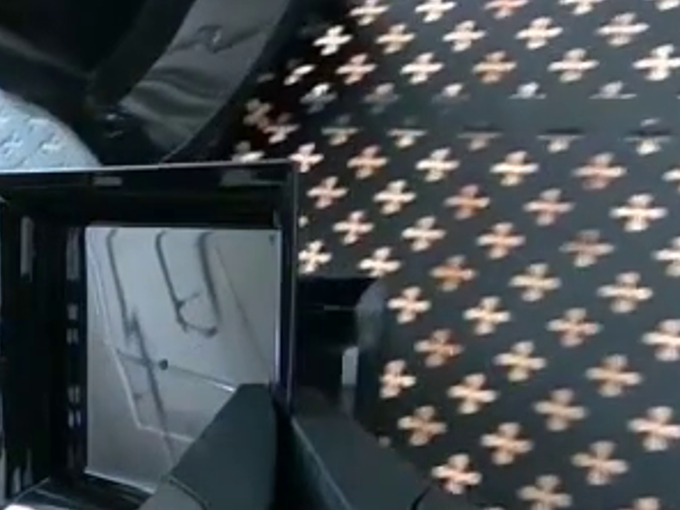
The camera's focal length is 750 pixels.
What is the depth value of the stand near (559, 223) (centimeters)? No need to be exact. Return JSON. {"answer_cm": 16}
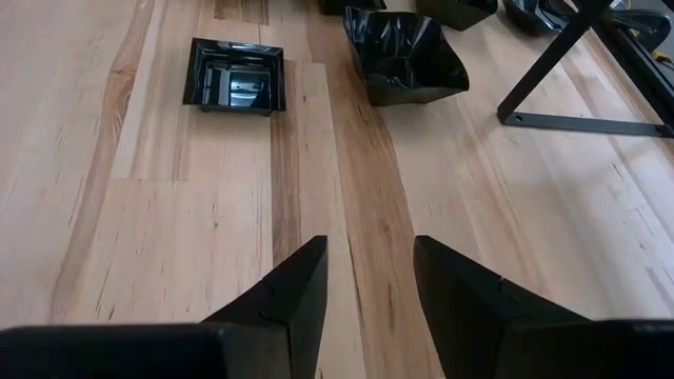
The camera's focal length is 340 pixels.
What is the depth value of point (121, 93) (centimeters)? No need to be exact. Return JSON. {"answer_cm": 22}
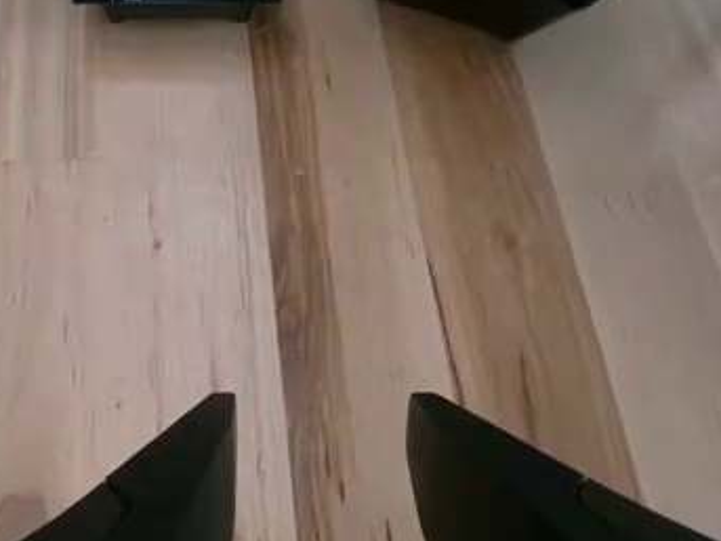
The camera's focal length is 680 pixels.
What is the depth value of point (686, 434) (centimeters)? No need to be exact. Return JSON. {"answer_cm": 19}
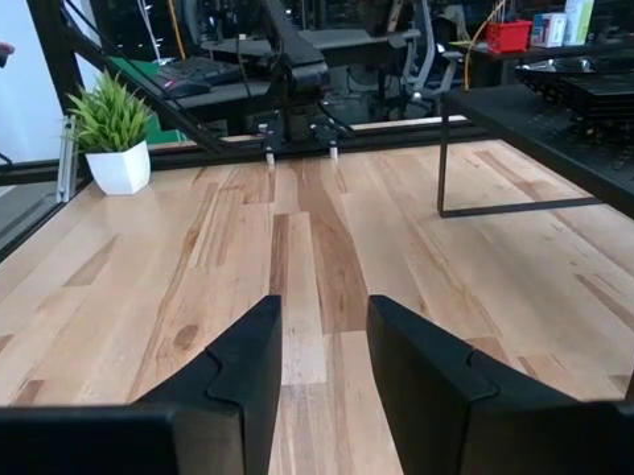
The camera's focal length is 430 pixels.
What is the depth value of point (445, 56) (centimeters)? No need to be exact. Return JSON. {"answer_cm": 262}
